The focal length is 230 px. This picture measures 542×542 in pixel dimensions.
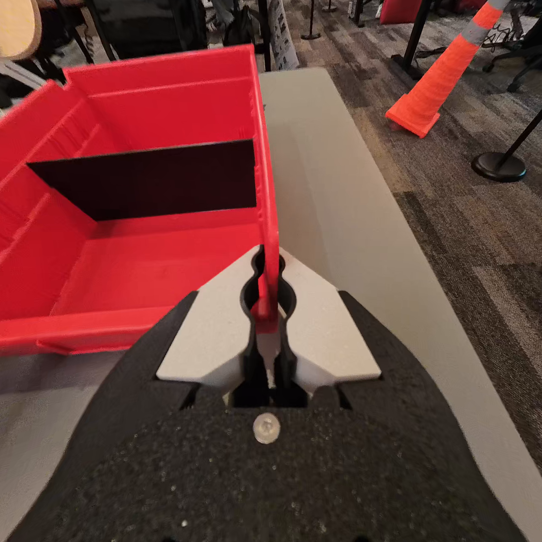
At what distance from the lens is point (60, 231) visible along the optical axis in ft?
0.702

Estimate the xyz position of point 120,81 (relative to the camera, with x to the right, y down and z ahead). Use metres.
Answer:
(-0.171, -0.215, 0.258)

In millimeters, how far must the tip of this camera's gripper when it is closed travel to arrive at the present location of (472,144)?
1906

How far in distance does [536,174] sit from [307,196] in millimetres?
1719

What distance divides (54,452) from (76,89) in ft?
1.139

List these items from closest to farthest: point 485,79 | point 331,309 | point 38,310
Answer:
point 331,309 → point 38,310 → point 485,79

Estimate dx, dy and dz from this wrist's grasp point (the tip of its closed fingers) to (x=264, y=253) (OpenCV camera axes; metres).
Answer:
(-0.003, 0.006, -0.028)

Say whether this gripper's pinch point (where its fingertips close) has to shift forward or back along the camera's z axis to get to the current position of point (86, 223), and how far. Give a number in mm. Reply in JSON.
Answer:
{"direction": "forward", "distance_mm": 91}

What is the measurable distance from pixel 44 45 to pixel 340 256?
10.705ft

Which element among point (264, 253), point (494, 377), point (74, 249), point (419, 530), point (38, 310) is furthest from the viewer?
point (494, 377)

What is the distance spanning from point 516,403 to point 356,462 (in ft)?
3.385

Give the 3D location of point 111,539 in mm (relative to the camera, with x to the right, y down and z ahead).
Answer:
(-26, 43, 36)

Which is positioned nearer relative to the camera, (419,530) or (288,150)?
(419,530)

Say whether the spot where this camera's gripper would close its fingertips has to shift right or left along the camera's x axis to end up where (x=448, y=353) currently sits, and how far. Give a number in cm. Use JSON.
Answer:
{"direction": "right", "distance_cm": 12.5}

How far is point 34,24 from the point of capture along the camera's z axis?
26.2cm

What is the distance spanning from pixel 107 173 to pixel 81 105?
0.128 m

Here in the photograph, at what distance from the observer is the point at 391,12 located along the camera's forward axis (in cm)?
282.3

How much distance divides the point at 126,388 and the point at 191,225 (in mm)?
206

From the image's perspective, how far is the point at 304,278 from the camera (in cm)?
10.2

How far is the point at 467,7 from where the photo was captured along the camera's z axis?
292.9cm

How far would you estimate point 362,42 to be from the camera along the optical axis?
8.522 ft

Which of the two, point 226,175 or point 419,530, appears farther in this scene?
point 226,175

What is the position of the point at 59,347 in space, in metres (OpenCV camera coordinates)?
(-0.134, 0.048, 0.144)

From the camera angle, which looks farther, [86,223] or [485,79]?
[485,79]

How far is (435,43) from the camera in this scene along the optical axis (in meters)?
2.418

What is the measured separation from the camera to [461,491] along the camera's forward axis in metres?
0.044

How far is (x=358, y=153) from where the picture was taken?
0.299 meters
